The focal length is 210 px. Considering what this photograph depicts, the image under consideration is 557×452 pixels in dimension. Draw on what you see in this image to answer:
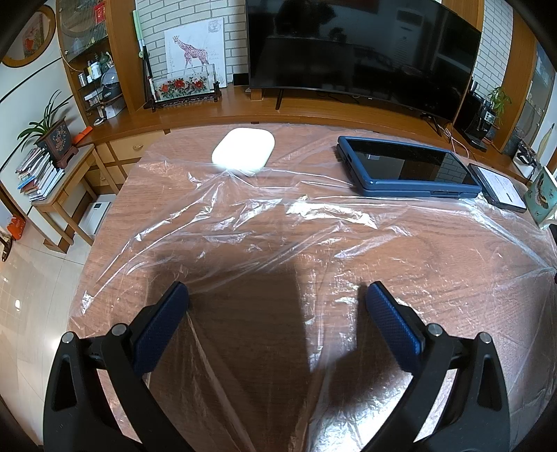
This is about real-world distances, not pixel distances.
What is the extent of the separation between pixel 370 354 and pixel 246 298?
0.249ft

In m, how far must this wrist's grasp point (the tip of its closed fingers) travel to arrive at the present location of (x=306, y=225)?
0.04

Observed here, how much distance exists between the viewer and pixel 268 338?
0.10m

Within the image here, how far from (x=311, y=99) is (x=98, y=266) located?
114.6 centimetres

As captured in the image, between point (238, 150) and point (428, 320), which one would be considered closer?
point (428, 320)

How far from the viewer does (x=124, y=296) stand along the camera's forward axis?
4.20 inches

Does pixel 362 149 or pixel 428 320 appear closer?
pixel 428 320

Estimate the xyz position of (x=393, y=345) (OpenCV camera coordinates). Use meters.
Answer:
(0.050, 0.051, 0.071)

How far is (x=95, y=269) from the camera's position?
11.5cm

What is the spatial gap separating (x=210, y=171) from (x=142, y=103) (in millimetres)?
1465

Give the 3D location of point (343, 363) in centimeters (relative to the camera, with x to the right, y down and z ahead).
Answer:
(3.5, 7.0, 9.1)

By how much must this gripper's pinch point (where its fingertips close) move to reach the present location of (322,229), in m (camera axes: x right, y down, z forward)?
(0.030, -0.033, 0.006)

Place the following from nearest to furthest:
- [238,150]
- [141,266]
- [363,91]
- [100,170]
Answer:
[141,266]
[238,150]
[363,91]
[100,170]

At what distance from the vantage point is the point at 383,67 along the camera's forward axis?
0.74 metres

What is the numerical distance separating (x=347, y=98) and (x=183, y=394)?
51.97 inches

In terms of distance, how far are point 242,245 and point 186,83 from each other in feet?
3.95

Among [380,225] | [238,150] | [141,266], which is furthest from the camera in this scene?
[238,150]

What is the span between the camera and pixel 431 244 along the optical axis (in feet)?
0.43

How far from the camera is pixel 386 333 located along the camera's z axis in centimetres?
8.0

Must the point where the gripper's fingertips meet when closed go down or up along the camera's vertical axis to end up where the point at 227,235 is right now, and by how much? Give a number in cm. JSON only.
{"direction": "up", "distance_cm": 2.9}

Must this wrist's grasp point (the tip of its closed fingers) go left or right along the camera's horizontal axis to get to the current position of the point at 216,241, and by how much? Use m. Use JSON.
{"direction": "left", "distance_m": 0.037}

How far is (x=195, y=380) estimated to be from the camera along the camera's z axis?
0.275ft

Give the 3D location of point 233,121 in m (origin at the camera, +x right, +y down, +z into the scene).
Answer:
(-0.198, -0.483, 0.882)

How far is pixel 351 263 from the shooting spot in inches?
4.86

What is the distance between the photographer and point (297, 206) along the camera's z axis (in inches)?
5.77

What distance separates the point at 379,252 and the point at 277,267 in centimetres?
6.7

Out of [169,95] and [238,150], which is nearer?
[238,150]
